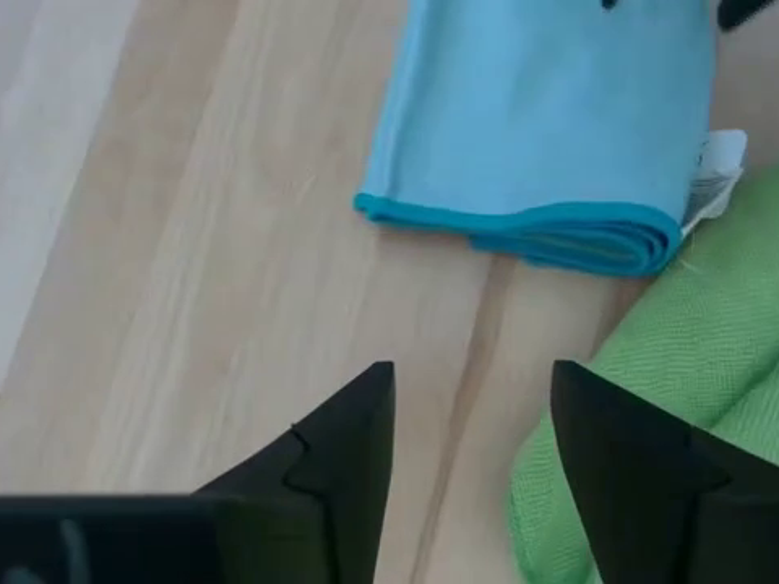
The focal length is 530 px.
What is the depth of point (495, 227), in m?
0.195
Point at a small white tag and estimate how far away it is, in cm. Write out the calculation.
Location: (716, 171)
Edge pixels: (703, 220), (733, 131)
Size in pixels = √((733 - 703)² + (220 - 131)²) = 94 px
Physical size ≈ 3.4 cm
Distance from the camera = focal length × physical size / size in pixels = 530 × 3.4 / 94 = 19.2 cm
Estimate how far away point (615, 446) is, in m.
0.077
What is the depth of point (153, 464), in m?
0.212
